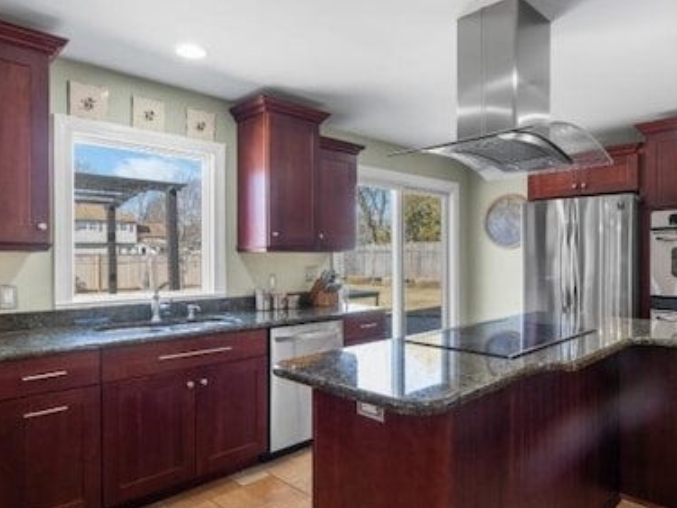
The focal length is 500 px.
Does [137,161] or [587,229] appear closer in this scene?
[137,161]

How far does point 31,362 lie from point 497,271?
433 cm

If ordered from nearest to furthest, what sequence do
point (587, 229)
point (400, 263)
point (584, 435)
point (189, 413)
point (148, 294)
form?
point (584, 435) < point (189, 413) < point (148, 294) < point (587, 229) < point (400, 263)

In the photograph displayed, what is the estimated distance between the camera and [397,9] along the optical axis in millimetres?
2243

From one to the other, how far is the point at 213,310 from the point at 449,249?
289 centimetres

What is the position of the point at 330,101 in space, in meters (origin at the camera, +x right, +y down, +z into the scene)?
(-0.05, -1.08, 3.61)

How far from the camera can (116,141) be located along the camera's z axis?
3.07 m

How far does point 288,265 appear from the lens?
3.90 m

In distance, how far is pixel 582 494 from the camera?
7.09 feet

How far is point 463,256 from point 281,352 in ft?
9.98

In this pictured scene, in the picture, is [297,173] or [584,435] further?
[297,173]

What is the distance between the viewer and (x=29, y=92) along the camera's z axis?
7.89 feet

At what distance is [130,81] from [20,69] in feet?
2.54

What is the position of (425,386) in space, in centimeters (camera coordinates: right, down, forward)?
(26, 39, 145)

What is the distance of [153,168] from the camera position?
10.8 ft

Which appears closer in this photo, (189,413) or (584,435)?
(584,435)

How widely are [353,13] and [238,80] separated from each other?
42.7 inches

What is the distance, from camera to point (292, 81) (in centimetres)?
319

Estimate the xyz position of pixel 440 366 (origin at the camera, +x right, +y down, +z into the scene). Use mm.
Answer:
(353, 389, 1698)

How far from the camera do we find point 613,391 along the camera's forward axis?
244 cm

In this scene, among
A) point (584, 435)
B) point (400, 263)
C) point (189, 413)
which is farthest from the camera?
point (400, 263)

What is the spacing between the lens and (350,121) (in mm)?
4146

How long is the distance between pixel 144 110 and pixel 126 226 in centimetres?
72
